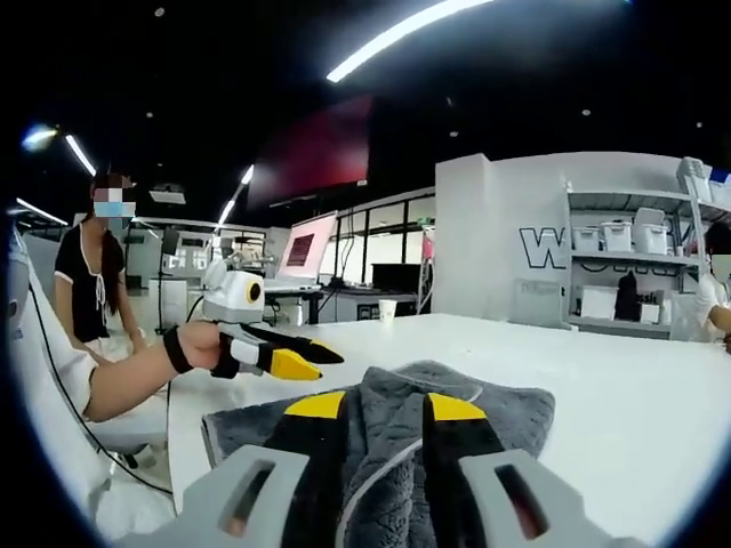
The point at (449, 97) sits 1.73 meters from the camera.
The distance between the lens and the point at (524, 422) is 0.20 meters.
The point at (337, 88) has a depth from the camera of 1.75 meters.
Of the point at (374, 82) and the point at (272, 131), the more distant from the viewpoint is the point at (374, 82).
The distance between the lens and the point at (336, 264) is 5.53 meters.
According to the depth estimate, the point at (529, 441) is 0.17 meters from the camera.
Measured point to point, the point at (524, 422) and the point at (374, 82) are 2.54 meters apart.
